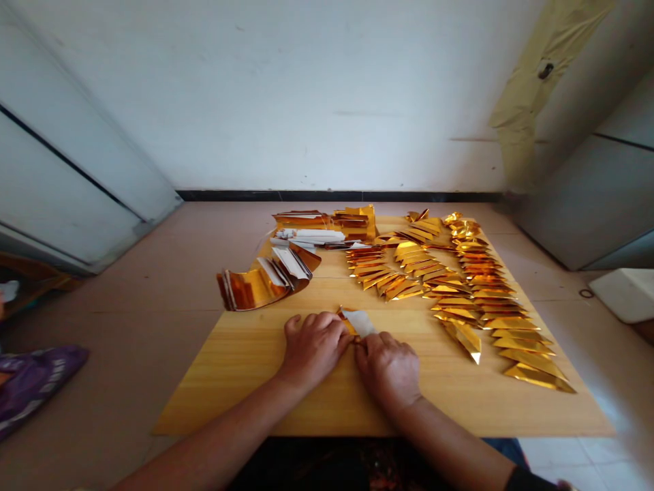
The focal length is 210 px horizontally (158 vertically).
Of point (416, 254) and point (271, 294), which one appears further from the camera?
point (416, 254)

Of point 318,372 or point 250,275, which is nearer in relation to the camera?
point 318,372

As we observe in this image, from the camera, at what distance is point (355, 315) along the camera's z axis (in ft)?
1.288

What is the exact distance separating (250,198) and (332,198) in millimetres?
615

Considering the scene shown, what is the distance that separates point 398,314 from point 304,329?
17.1 cm

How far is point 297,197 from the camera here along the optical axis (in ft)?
5.690

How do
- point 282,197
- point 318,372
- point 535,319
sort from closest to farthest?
point 318,372
point 535,319
point 282,197

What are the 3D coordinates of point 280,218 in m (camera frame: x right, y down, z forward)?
(-0.120, -0.097, 0.613)

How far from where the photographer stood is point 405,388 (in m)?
0.260

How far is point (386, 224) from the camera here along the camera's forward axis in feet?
2.032

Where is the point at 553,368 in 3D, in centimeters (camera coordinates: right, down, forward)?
(34.9, 25.6, 27.4)

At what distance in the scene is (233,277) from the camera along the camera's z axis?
448 mm

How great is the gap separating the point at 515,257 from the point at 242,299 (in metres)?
1.493

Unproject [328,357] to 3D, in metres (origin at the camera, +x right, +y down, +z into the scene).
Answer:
(0.005, 0.207, 0.307)

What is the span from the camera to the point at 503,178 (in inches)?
49.98

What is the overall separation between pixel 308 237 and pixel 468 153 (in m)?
1.412

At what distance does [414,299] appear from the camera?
1.325ft

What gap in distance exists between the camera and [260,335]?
0.403 m

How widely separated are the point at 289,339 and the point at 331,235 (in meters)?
0.275

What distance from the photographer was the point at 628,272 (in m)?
0.704

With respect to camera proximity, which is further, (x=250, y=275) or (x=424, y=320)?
(x=250, y=275)

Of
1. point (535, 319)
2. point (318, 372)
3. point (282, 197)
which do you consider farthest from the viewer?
point (282, 197)

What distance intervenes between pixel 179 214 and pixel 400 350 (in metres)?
1.940
